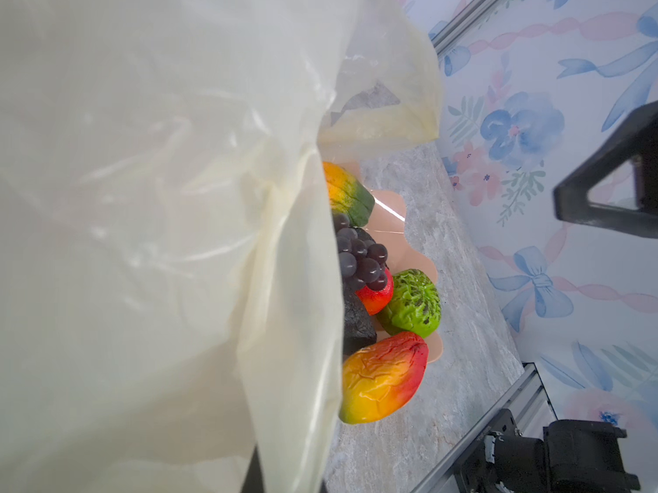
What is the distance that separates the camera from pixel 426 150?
704 mm

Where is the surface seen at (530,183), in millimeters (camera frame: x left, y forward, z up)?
(-425, 703, 126)

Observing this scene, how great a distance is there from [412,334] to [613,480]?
26.3cm

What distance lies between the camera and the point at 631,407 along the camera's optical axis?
0.61 metres

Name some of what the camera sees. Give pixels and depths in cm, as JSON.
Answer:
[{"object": "orange-green mango", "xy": [346, 194], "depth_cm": 31.0}]

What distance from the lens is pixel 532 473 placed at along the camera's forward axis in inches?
16.07

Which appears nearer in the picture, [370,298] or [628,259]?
[370,298]

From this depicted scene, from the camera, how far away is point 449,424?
0.43 meters

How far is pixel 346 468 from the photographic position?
0.29 meters

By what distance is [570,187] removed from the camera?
0.15m

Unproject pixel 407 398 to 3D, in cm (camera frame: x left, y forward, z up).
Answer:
(-6.4, 26.1, -12.1)

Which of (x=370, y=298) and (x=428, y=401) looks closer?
(x=370, y=298)

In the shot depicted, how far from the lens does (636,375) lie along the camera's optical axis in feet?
1.98

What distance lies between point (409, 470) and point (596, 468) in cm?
19.8

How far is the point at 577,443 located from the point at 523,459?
66 millimetres

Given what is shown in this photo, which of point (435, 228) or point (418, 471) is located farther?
point (435, 228)

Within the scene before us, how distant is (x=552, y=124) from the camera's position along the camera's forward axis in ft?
2.22

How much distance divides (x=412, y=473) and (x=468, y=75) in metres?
0.81
